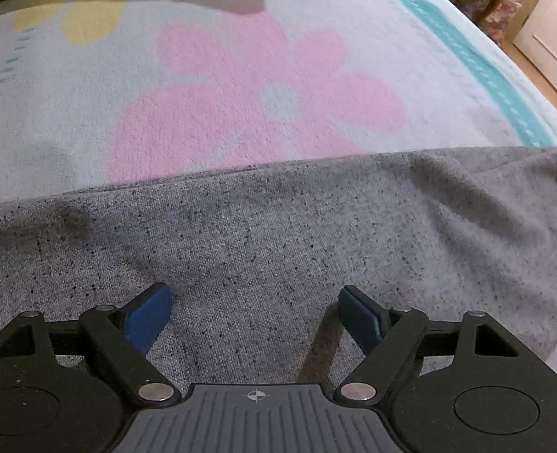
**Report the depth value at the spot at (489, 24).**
136.0 centimetres.

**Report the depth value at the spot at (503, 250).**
18.9 centimetres.

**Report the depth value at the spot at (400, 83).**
29.3 centimetres.

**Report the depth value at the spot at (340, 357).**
13.7 centimetres.

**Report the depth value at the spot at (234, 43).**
26.3 centimetres.

